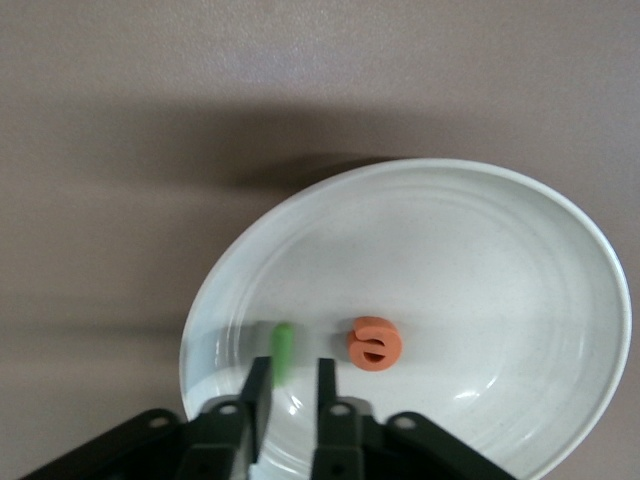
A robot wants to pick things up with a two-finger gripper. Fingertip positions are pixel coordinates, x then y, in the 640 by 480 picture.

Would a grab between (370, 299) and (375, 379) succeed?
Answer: Yes

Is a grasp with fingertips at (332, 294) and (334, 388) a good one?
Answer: No

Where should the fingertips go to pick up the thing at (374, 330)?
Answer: [[325, 355], [421, 327]]

